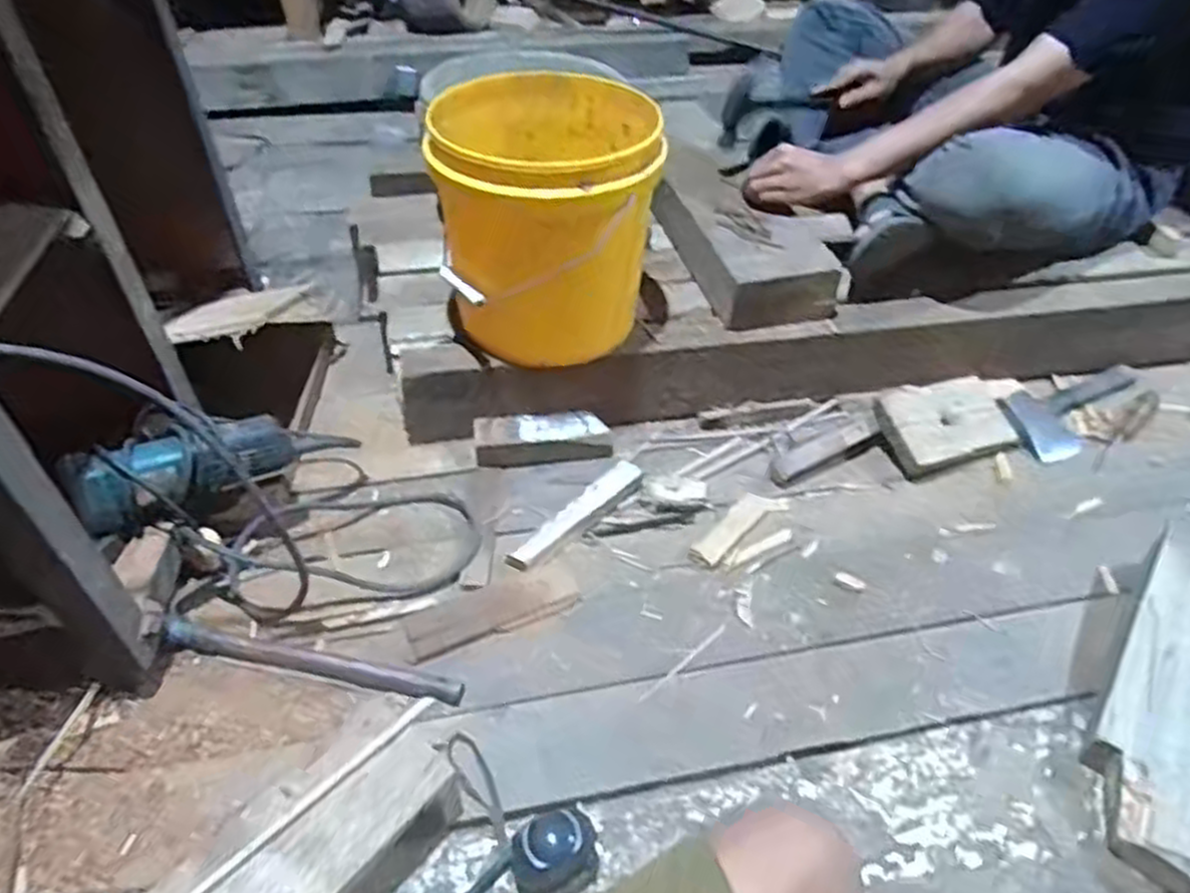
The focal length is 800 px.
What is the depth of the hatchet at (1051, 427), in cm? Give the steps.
Edge pixels: (1002, 410), (1136, 377)
Real size ~ 19.4 cm
Size in pixels = sqrt((1136 - 1002)**2 + (410 - 377)**2) = 138 px
Depth = focal length * real size / size in pixels = 800 * 19.4 / 138 = 112.5 cm
